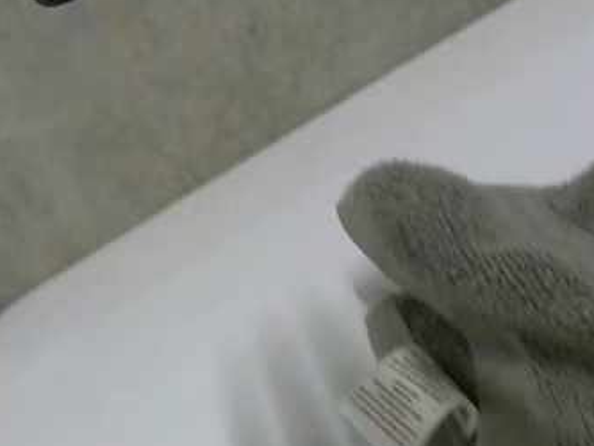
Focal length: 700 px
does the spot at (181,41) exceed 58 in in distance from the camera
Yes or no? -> no
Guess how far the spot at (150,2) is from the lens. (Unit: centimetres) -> 60.3 cm
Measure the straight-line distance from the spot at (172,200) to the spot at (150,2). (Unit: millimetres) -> 178 mm
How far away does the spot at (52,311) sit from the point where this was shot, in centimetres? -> 59.0 cm
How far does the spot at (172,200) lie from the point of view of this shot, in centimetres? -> 66.1 cm
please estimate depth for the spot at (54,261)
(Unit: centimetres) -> 65.9 cm
